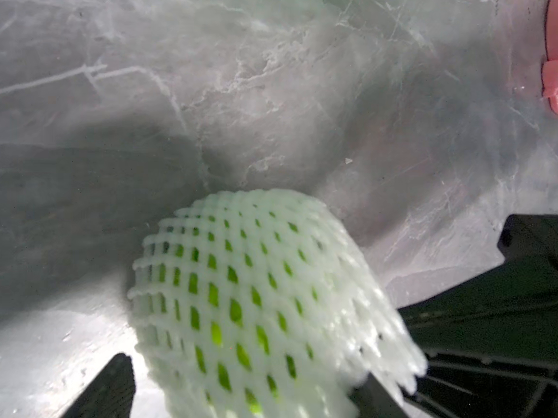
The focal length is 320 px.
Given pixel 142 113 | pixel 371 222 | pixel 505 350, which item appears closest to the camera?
pixel 505 350

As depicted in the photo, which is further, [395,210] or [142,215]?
[395,210]

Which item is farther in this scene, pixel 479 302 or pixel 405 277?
pixel 405 277

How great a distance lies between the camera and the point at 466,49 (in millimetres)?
269

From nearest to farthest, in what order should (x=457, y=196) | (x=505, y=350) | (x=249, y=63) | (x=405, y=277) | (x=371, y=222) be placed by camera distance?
(x=505, y=350) → (x=249, y=63) → (x=371, y=222) → (x=405, y=277) → (x=457, y=196)

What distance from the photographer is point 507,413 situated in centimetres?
12.8

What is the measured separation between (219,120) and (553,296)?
138 millimetres

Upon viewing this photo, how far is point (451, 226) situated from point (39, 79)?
0.29 metres

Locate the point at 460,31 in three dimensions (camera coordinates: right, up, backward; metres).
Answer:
(0.139, 0.130, -0.262)

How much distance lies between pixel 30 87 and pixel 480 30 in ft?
1.06

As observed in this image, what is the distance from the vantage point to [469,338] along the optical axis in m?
0.11

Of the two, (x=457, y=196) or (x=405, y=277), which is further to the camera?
(x=457, y=196)

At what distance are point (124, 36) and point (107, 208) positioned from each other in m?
0.07

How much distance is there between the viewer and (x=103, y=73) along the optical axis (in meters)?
0.12

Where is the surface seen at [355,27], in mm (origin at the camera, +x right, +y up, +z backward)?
(46, 105, -199)

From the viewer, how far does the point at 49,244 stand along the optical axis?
0.390 ft

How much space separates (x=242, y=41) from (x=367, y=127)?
9.7 cm

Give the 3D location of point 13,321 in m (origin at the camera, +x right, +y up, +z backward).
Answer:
(-0.102, -0.040, -0.115)

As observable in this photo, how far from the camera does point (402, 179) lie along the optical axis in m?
0.24

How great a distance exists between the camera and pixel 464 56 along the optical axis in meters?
0.27

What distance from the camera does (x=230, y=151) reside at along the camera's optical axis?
0.16 meters

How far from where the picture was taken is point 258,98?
0.16m

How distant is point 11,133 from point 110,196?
41mm
